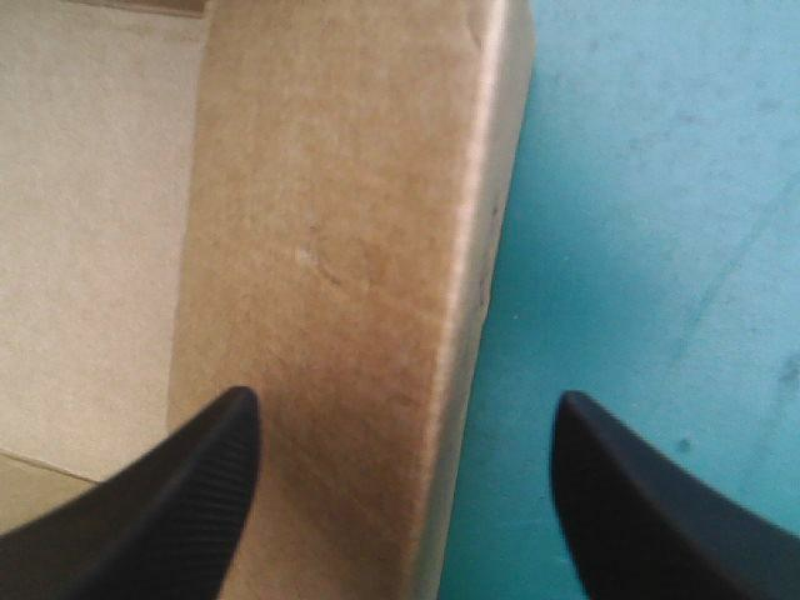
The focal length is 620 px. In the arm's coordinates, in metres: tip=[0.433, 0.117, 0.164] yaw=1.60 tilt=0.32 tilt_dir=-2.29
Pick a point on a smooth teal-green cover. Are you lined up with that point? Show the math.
Smooth teal-green cover: pixel (648, 271)
Going straight down, the gripper lands at: (462, 334)
Gap right in the image ≈ 0.056 m
Gap up in the image ≈ 0.023 m
Image right, in the arm's axes = (cos(yaw), sin(yaw)) = (cos(1.60), sin(1.60)) = (-0.029, 1.000)
Image up, in the arm's axes = (-sin(yaw), cos(yaw)) = (-1.000, -0.029)
Move = gap right * image right + gap up * image up = 0.056 * (-0.029, 1.000) + 0.023 * (-1.000, -0.029) = (-0.025, 0.055) m
New position = tip + move = (0.433, 0.117) + (-0.025, 0.055) = (0.408, 0.172) m
Length of the move = sqrt((-0.025)^2 + 0.055^2) = 0.060 m
Lined up (within 0.02 m)? 0.060 >= 0.02, so no
